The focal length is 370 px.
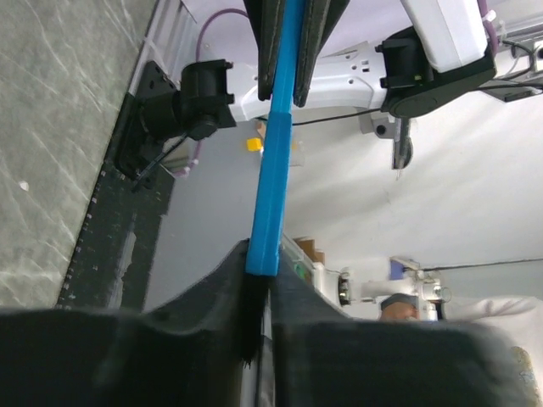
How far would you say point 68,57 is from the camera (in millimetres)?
433

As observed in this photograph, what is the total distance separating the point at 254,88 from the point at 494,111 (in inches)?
41.00

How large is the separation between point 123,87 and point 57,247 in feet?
0.801

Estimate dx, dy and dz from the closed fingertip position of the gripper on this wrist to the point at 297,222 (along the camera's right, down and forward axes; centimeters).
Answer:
(13.3, 7.6, 167.1)

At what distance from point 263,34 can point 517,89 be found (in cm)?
69.1

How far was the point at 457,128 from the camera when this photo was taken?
1.241m

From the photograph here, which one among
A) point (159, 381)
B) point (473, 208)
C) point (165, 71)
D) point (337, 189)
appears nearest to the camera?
point (159, 381)

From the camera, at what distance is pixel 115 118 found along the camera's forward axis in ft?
1.600

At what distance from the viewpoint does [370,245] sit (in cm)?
206.9

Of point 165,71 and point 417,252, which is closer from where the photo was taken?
point 165,71

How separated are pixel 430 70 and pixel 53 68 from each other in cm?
42.6

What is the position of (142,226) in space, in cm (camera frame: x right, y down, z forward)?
(-17.5, 3.2, 49.6)

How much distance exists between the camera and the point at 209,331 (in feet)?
0.225

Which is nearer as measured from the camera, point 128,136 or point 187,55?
point 128,136

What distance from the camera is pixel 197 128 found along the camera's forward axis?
0.474 metres

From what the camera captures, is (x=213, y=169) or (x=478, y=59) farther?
(x=213, y=169)

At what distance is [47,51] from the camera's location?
0.409 metres

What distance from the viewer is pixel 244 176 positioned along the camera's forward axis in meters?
0.824

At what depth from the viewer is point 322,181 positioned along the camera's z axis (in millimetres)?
1480

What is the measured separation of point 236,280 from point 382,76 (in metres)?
0.399

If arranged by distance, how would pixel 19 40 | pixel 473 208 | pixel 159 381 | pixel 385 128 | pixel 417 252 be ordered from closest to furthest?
pixel 159 381 → pixel 19 40 → pixel 385 128 → pixel 473 208 → pixel 417 252

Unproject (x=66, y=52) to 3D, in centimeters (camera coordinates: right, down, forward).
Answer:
(-24.1, -17.7, 43.0)

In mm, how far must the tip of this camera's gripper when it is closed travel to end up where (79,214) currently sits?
339

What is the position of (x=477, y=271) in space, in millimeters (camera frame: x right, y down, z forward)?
(1344, 446, 2357)

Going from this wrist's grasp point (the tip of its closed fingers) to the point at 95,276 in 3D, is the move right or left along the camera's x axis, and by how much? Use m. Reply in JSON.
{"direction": "left", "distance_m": 0.196}

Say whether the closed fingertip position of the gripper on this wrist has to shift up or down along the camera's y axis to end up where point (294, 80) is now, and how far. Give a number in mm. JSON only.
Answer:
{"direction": "up", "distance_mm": 65}
